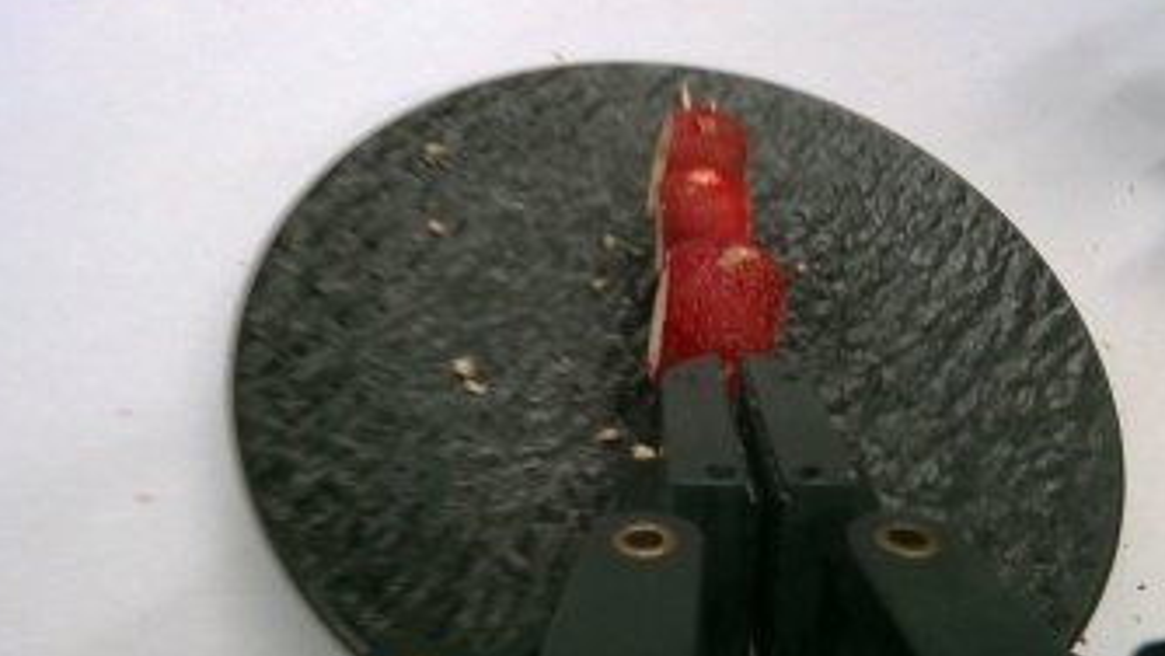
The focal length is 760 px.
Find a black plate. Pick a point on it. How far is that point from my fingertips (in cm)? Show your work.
Where the fingertips would meet: pixel (718, 420), depth ~ 11.2 cm
Black plate: pixel (430, 490), depth ~ 15.6 cm
Ahead = object depth - fingertip depth = 15.6 - 11.2 = 4.4 cm
Right of the fingertips ~ -5.5 cm
Down from the fingertips ~ 1.7 cm
Distance = sqrt(ahead**2 + right**2 + down**2) = sqrt(4.4**2 + (-5.5)**2 + 1.7**2) = 7.2 cm
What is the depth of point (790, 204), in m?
0.228
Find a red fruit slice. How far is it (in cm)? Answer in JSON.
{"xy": [716, 301], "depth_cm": 15.8}
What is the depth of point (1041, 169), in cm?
28.0
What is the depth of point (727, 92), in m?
0.242
